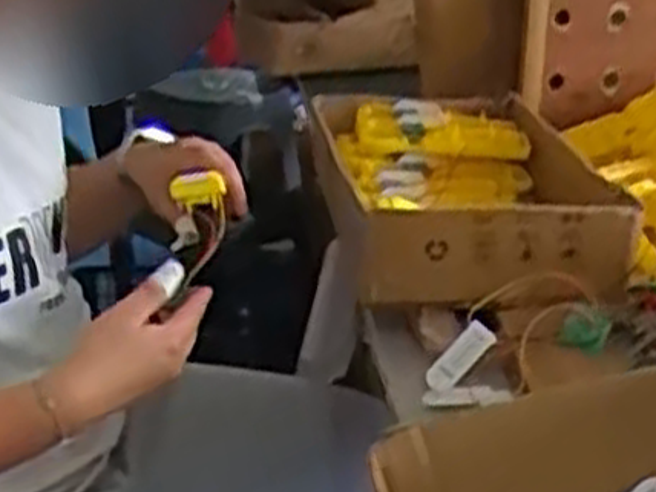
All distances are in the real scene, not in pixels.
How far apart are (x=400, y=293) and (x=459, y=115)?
0.437m

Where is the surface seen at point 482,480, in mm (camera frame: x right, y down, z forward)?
(85, 129, 636)

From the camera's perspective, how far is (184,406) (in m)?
1.036

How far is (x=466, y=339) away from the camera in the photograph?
0.827m

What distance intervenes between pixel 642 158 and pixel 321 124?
0.342 meters

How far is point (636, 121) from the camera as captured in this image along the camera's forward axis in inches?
49.96

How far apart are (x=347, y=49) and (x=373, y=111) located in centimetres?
75.4

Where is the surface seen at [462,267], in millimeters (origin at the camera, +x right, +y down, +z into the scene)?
(101, 16, 886)

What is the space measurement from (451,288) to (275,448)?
25.3cm

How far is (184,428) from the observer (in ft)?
3.358

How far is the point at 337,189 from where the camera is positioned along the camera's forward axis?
1.251 m

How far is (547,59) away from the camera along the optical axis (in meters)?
1.341

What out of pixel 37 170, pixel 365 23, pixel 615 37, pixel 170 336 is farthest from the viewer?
pixel 365 23

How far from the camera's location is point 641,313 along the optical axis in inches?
33.55

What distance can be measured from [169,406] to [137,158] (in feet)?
0.764

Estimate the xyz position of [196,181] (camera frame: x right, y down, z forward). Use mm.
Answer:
(-102, -50, 923)

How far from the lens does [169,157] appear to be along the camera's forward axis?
3.554 ft

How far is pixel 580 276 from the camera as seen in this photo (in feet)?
2.911

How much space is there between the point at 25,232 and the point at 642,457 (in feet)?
1.615

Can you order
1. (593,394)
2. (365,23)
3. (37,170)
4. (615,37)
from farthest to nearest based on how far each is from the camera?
(365,23)
(615,37)
(37,170)
(593,394)

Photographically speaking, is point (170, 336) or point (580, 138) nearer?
point (170, 336)

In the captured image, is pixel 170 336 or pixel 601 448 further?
pixel 170 336

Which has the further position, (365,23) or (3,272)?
(365,23)
